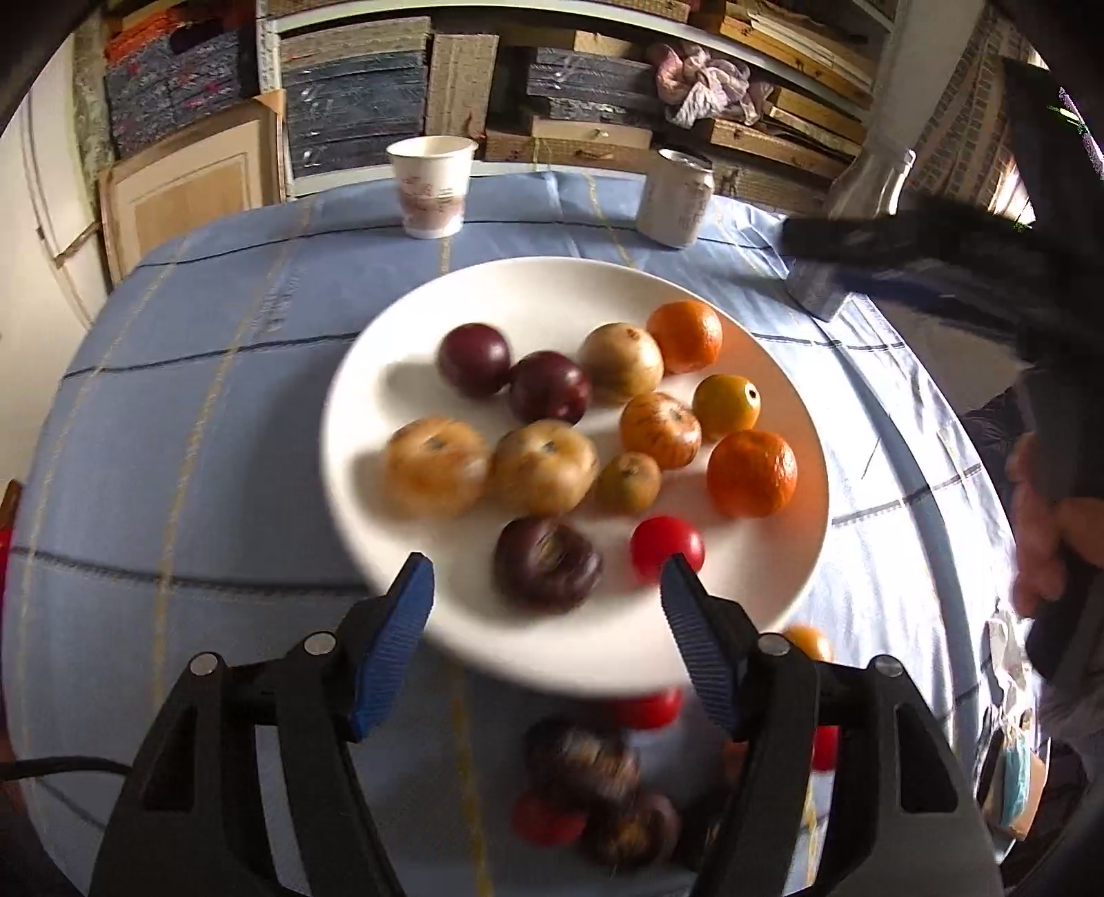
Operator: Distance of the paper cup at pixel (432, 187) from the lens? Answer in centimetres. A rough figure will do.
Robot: 29 centimetres
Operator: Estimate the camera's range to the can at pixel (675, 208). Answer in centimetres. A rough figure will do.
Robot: 33 centimetres
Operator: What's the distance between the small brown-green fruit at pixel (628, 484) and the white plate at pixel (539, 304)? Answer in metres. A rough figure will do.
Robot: 0.14 metres
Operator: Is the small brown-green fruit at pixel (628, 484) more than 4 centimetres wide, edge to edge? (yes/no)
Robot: No
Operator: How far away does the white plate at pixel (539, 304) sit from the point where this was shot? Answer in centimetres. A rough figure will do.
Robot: 26 centimetres
